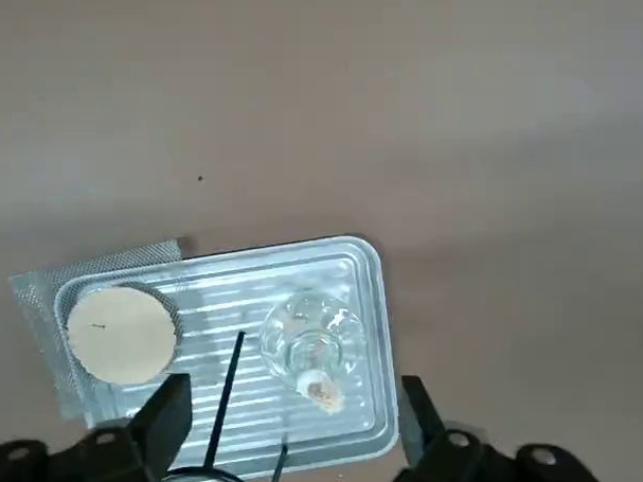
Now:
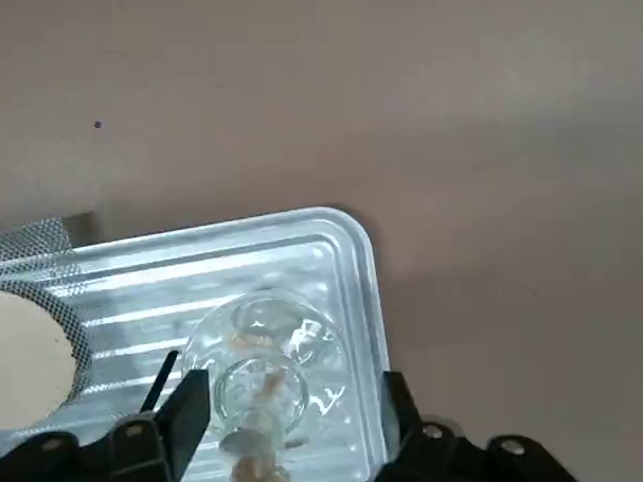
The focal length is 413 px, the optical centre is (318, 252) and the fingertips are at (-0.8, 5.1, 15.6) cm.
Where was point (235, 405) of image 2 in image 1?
[299, 360]
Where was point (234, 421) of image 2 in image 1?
[299, 369]
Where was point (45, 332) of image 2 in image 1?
[158, 316]
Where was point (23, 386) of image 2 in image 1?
[140, 354]
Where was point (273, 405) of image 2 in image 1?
[323, 358]
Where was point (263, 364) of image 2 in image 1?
[314, 337]
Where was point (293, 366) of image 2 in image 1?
[333, 337]
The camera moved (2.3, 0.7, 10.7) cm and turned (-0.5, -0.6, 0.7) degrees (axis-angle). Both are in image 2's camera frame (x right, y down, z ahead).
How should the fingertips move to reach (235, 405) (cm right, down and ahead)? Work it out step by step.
Match in image 1: (299, 360)
Lens distortion: small
With the camera's turn undone = (299, 360) rotated by (0.5, 0.6, -0.7) degrees = (305, 356)
Shift in x = 305 - 235 = 70 px
Pixels from centre = 305 - 318 = -13 px
Depth = (focal length · move right - pixels from centre · move ahead) / shift = (413 · 2.3 - (-13) · 10.7) / 70 = (949.9 - (-139.1)) / 70 = 1089 / 70 = 15.6 cm
Right of the camera = (x - centre x) · depth / focal length = (235 - 318) · 15.6 / 413 = -3.1 cm
Down from the camera = (y - centre y) · depth / focal length = (405 - 252) · 15.6 / 413 = 5.8 cm
Offset = (right, down, depth) - fingertips = (-3.1, 5.8, 15.6) - (-0.8, 5.1, 15.6) = (-2.3, 0.7, 0.0) cm
If I closed now, would that point be between the fingertips? maybe
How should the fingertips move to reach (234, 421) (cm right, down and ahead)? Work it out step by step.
Match in image 1: (299, 369)
Lens distortion: small
With the camera's turn undone = (299, 369) rotated by (0.5, 0.6, -0.7) degrees = (305, 365)
Shift in x = 305 - 234 = 71 px
Pixels from centre = 305 - 318 = -13 px
Depth = (focal length · move right - pixels from centre · move ahead) / shift = (413 · 2.3 - (-13) · 10.7) / 71 = (949.9 - (-139.1)) / 71 = 1089 / 71 = 15.3 cm
Right of the camera = (x - centre x) · depth / focal length = (234 - 318) · 15.3 / 413 = -3.1 cm
Down from the camera = (y - centre y) · depth / focal length = (421 - 252) · 15.3 / 413 = 6.3 cm
Offset = (right, down, depth) - fingertips = (-3.1, 6.3, 15.3) - (-0.8, 5.1, 15.6) = (-2.3, 1.2, -0.3) cm
If I closed now, would that point be between the fingertips? maybe
